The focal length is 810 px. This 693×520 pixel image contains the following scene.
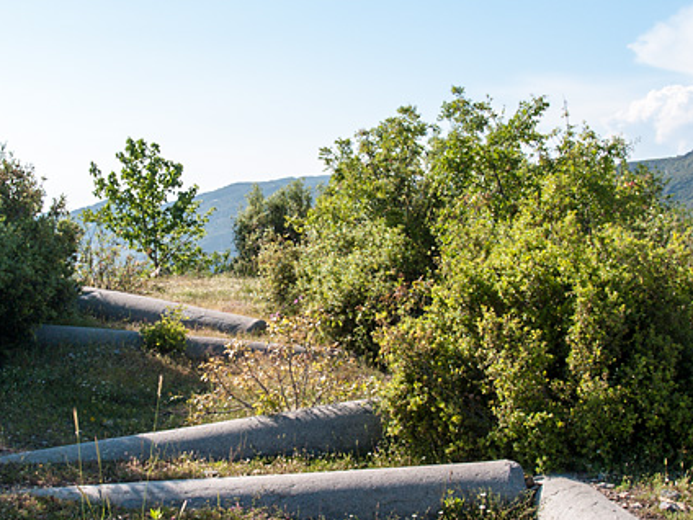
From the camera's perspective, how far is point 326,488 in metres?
6.46

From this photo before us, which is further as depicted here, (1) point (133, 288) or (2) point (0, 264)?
(1) point (133, 288)

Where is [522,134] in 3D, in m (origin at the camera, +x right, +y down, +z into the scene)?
(2.82, -2.00, 13.75)

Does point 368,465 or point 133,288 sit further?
point 133,288

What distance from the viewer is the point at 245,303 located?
694 inches

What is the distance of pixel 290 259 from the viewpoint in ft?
50.5

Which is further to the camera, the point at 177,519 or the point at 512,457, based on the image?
the point at 512,457

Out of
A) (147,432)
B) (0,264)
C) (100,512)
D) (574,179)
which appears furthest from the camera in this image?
(574,179)

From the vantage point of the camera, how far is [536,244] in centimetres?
864

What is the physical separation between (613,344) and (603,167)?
6.62 m

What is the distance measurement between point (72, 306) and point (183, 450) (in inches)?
278

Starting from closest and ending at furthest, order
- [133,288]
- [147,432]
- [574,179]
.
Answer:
[147,432]
[574,179]
[133,288]

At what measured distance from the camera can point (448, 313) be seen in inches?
325

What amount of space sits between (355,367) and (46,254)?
17.4 feet

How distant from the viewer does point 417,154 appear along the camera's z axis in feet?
46.1

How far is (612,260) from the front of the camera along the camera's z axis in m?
7.99

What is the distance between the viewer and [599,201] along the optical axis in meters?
12.6

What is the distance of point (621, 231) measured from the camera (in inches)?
336

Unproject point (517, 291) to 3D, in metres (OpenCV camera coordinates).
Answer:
(1.64, 0.32, 8.10)

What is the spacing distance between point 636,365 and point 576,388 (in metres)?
0.58

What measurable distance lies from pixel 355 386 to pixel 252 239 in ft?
66.1

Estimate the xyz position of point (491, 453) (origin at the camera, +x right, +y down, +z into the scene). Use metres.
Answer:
(1.28, 1.73, 7.30)

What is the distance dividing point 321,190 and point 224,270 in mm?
12513
